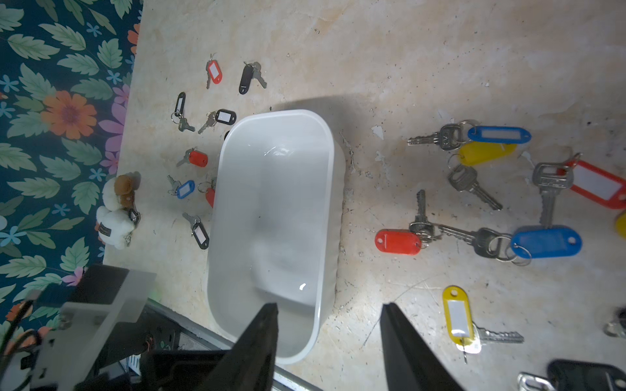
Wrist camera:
Query: Find: distance between gripper tips and the red-tagged key seen at (394, 240). (Unit: m) Digits only.
Result: 0.165
Query: Figure out the distance from the fingertips to the plastic tag seen at (555, 242). (Unit: m) Digits only.
Result: 0.215
